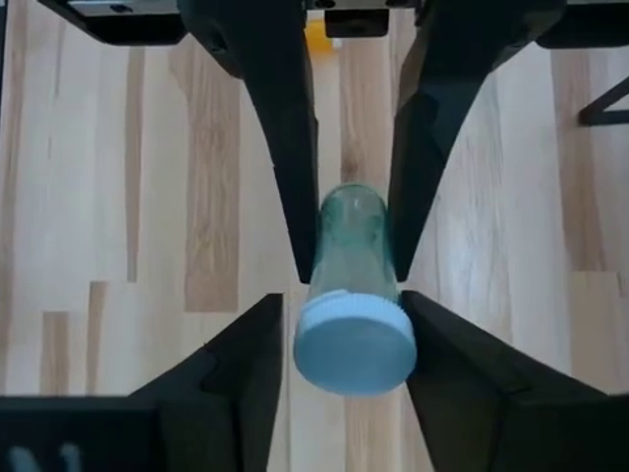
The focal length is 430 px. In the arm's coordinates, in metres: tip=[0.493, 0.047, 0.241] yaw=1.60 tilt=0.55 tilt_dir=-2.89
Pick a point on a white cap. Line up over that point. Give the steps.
White cap: pixel (354, 336)
Going straight down, the gripper lands at: (340, 310)
Offset right in the picture ≈ 0.004 m
Offset up in the picture ≈ -0.005 m
Picture right, in the arm's axes = (cos(yaw), sin(yaw)) = (cos(1.60), sin(1.60)) = (-0.029, 1.000)
Picture up, in the arm's axes = (-sin(yaw), cos(yaw)) = (-1.000, -0.029)
Move = offset right * picture right + offset up * picture up = 0.004 * (-0.029, 1.000) + (-0.005) * (-1.000, -0.029) = (0.005, 0.004) m
Target = tip + move = (0.493, 0.047) + (0.005, 0.004) = (0.498, 0.051) m
Length of the move = sqrt(0.005^2 + 0.004^2) = 0.006 m
Lined up before the move (within 0.02 m)? 0.006 < 0.02, so yes
